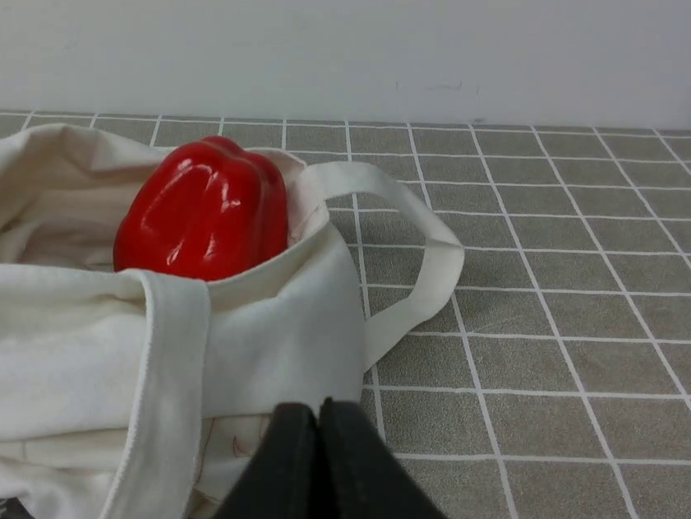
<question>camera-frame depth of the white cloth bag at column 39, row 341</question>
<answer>Estimated at 0.239 m.</answer>
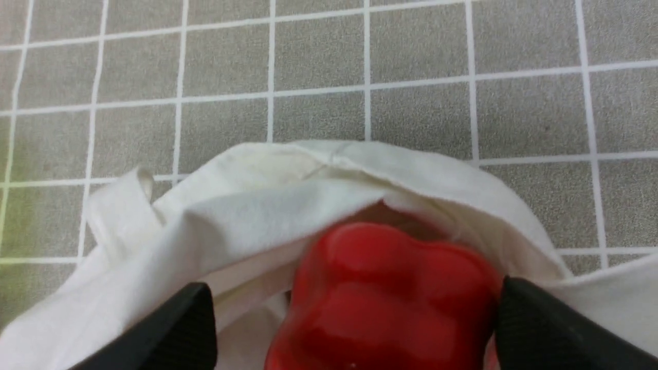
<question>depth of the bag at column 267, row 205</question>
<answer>Estimated at 0.157 m.</answer>
